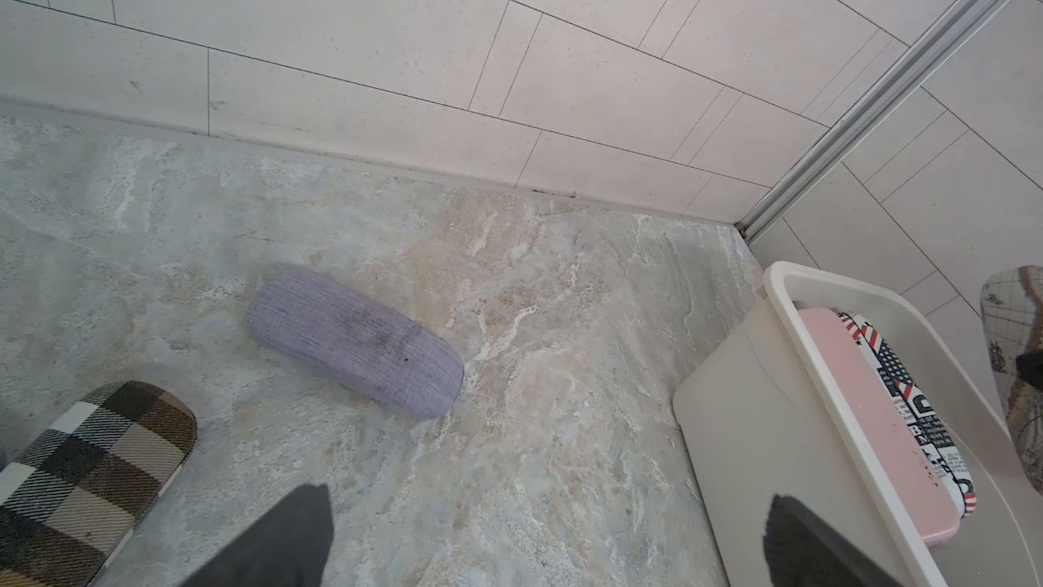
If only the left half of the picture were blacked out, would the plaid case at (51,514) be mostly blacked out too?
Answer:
yes
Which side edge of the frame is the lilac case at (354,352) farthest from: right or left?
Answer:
right
